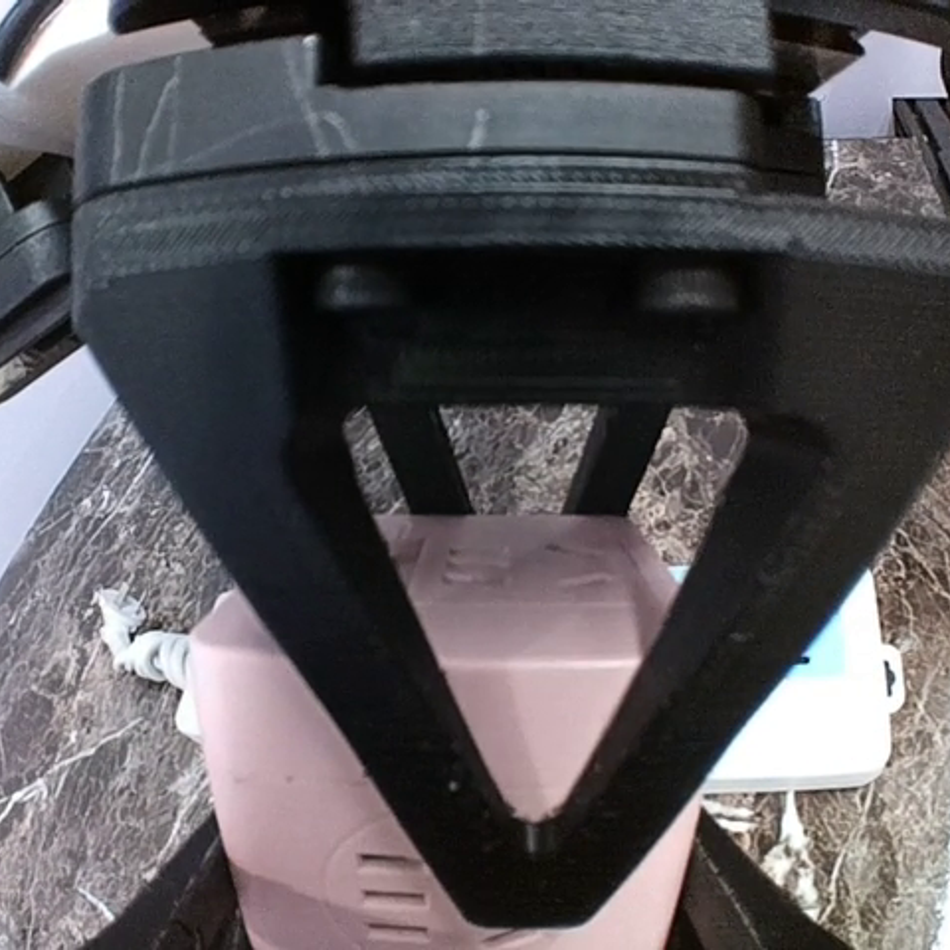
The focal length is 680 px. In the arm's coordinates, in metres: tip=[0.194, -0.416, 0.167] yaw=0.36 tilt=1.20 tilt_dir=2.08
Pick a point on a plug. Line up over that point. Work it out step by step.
Plug: pixel (521, 654)
Spot straight below the gripper: (461, 837)
Gap right in the picture ≈ 0.022 m
Gap up in the picture ≈ 0.009 m
Picture right, in the arm's axes = (cos(yaw), sin(yaw)) = (cos(0.36), sin(0.36)) = (0.936, 0.352)
Picture up, in the arm's axes = (-sin(yaw), cos(yaw)) = (-0.352, 0.936)
Move = gap right × picture right + gap up × picture up = 0.022 × (0.936, 0.352) + 0.009 × (-0.352, 0.936) = (0.017, 0.016) m
Target = tip + move = (0.194, -0.416) + (0.017, 0.016) = (0.211, -0.400) m
Length of the move = √(0.017² + 0.016²) = 0.023 m
Lined up before moving (within 0.02 m)? 0.023 ≥ 0.02, so no
